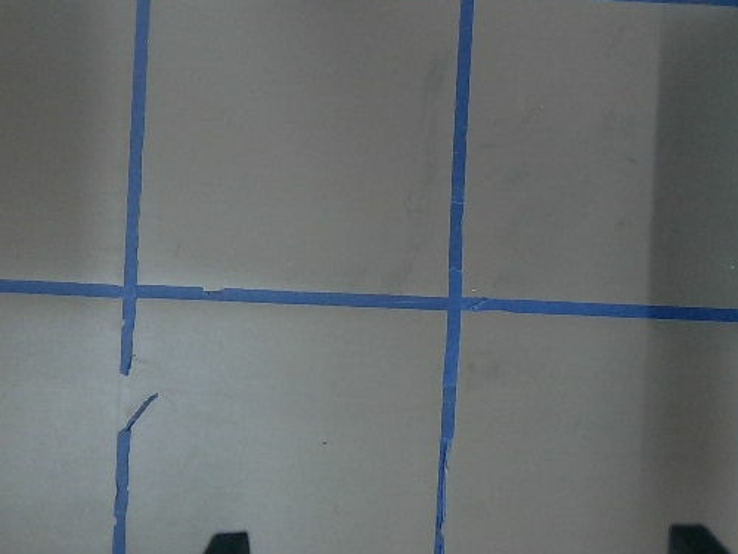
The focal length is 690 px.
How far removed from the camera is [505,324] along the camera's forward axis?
0.519m

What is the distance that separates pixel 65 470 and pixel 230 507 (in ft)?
0.424

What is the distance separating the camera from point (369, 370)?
0.524m

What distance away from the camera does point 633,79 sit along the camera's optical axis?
20.32 inches

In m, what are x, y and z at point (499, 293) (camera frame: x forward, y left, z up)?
(0.520, -0.100, -0.012)

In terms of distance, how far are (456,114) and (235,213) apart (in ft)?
0.604

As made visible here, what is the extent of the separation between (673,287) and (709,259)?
0.035 m

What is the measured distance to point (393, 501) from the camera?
1.714ft

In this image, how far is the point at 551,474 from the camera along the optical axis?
51.7 cm

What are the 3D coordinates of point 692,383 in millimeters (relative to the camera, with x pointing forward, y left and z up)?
(513, -248, -81)

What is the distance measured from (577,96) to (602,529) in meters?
0.332

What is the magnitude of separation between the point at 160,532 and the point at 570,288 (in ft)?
1.199

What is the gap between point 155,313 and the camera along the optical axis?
531mm

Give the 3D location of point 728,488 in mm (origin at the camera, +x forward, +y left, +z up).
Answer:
(511, -277, -163)

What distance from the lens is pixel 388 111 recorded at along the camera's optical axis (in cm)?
52.4

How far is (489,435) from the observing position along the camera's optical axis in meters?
0.519

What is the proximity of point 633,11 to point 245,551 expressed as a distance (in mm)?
508

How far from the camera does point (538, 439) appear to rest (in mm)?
518
